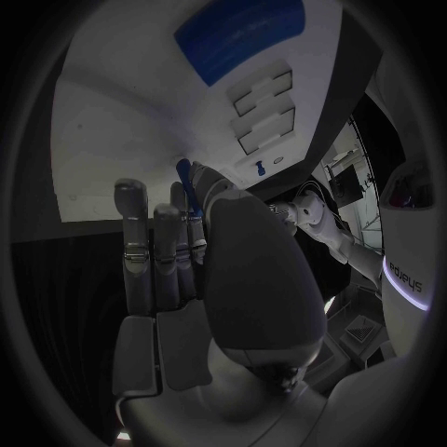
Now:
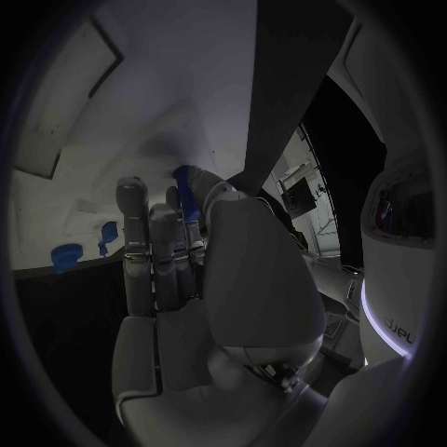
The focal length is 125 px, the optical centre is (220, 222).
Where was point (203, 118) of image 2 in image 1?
[295, 136]
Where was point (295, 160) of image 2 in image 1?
[343, 147]
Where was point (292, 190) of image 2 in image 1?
[340, 177]
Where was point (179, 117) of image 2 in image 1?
[288, 137]
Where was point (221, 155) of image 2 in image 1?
[295, 151]
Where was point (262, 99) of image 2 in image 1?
[319, 126]
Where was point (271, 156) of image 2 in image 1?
[322, 150]
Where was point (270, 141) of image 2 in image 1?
[322, 142]
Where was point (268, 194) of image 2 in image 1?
[316, 179]
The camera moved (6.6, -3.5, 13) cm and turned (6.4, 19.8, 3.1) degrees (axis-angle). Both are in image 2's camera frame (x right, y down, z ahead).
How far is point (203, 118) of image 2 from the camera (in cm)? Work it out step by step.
Same point in image 1: (295, 136)
Lens distortion: too large to triangulate
Depth by eye ≈ 8.4 cm
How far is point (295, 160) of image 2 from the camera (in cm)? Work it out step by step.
Same point in image 1: (343, 147)
Lens distortion: too large to triangulate
Depth by eye ≈ 125.6 cm
